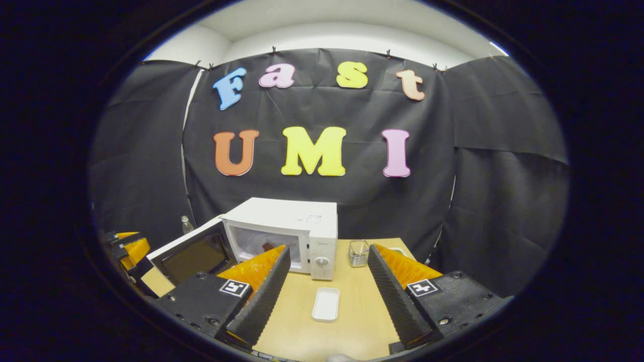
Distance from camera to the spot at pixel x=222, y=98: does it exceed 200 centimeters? no
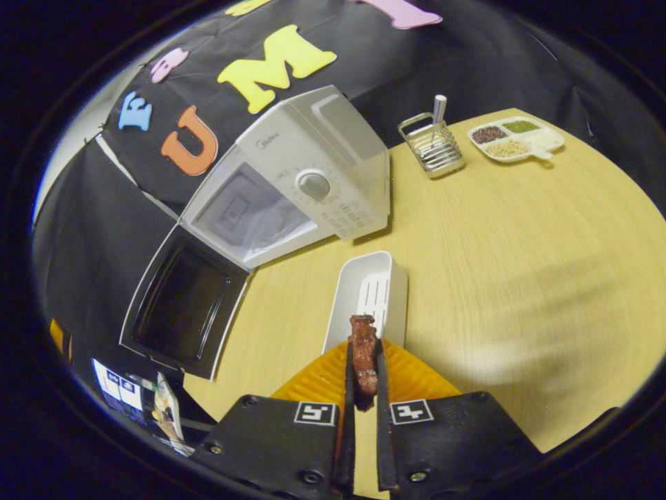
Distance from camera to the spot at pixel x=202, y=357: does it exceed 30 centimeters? yes
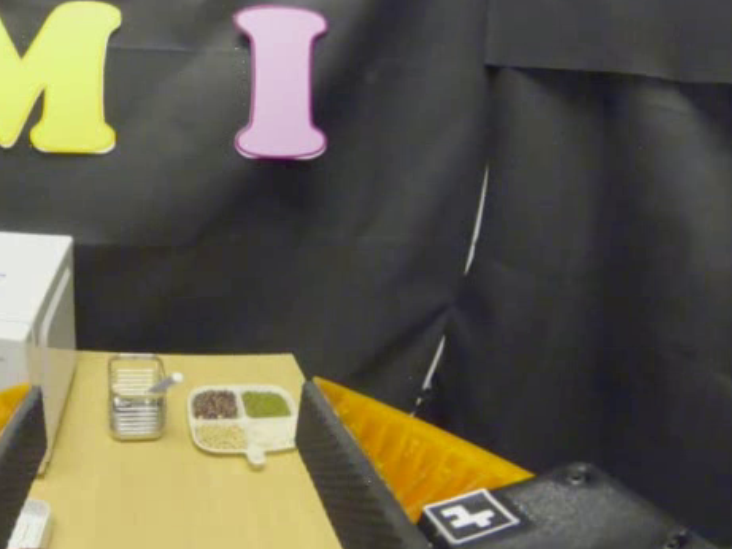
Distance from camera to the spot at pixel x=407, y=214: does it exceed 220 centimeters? no
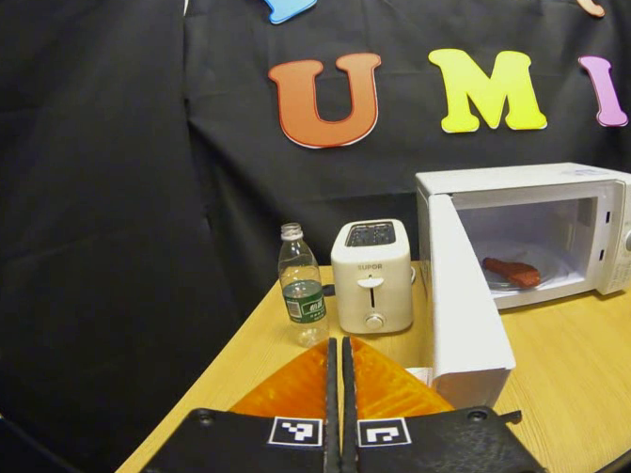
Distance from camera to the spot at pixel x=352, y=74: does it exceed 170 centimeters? no
